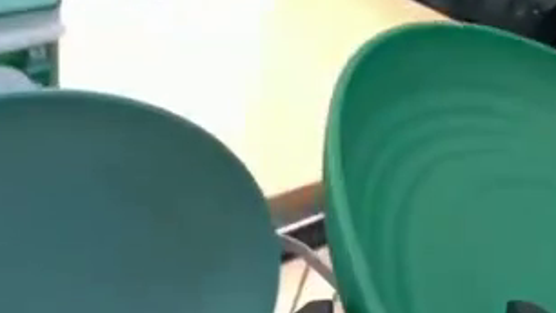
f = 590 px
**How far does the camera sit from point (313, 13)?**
124.5 cm.

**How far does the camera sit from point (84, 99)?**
24.6 cm.

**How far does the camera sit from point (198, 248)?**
30.8 cm.

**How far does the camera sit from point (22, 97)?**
23.3 cm.

